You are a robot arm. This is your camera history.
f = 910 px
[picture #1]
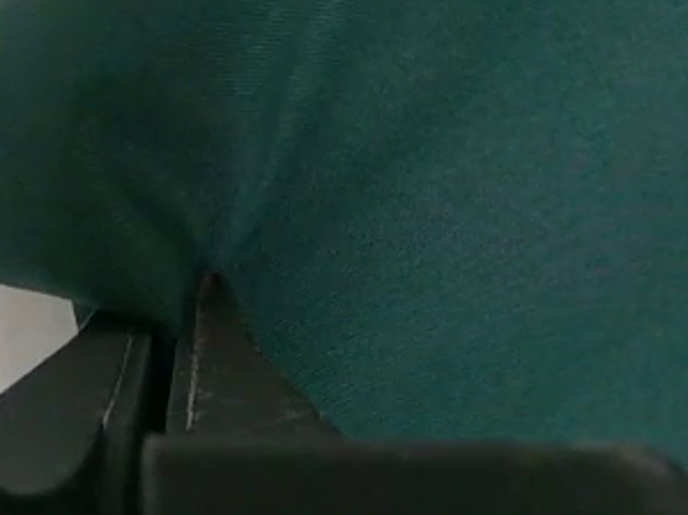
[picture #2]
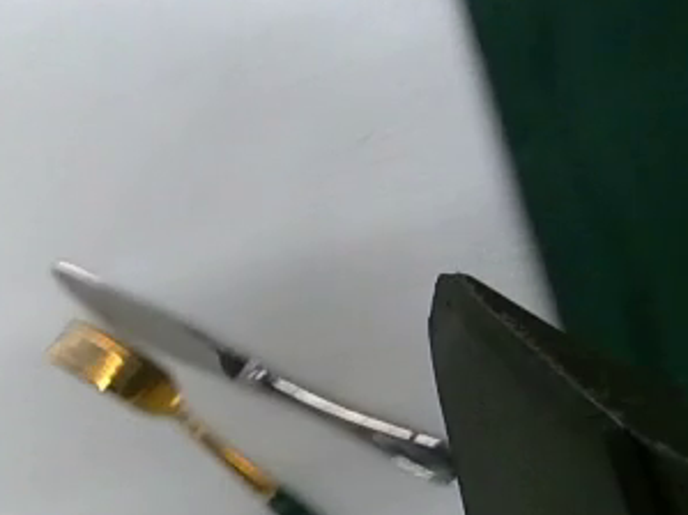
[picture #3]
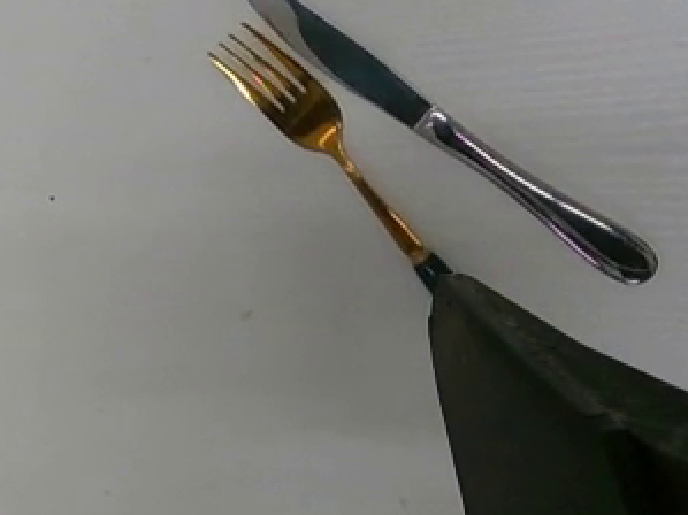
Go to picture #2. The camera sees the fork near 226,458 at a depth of 15.1 inches.
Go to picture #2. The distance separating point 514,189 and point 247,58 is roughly 4.5 inches.
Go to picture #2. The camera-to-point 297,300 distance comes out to 14.5 inches.
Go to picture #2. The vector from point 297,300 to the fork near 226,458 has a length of 3.0 inches.
